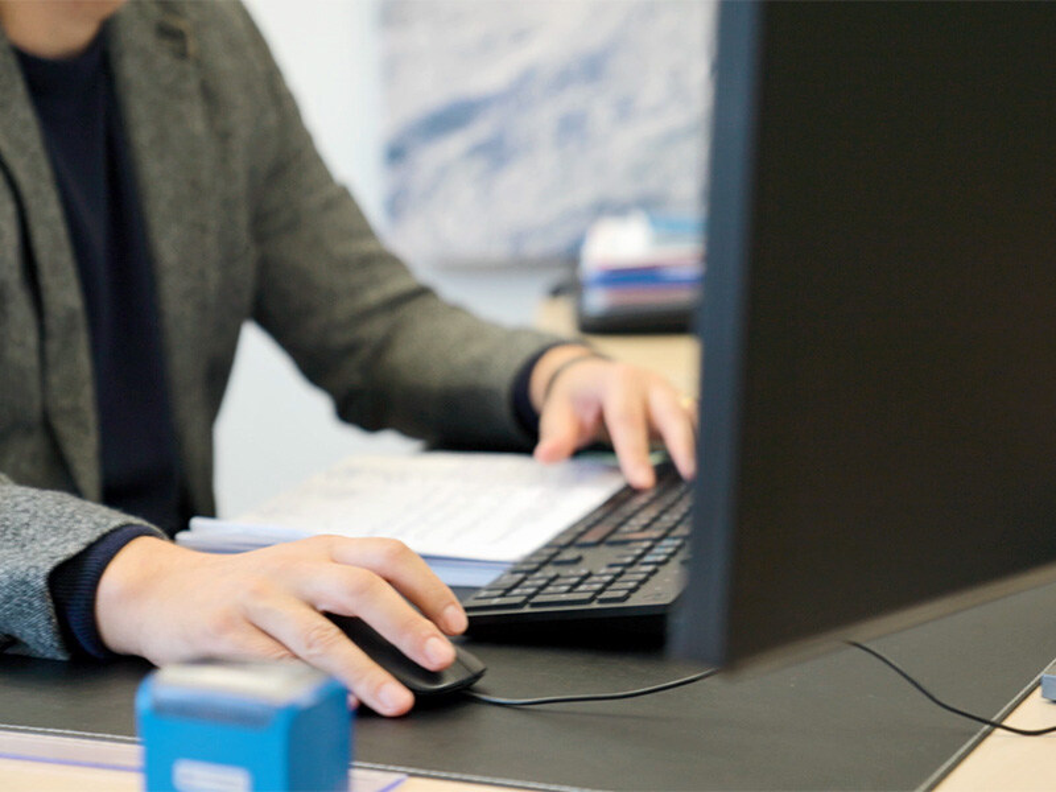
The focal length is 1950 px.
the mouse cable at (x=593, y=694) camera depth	0.994 metres.
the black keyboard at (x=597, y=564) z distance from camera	1.131 metres.
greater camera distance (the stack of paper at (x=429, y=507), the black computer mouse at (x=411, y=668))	The stack of paper.
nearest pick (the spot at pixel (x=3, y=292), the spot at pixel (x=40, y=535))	The spot at pixel (x=40, y=535).
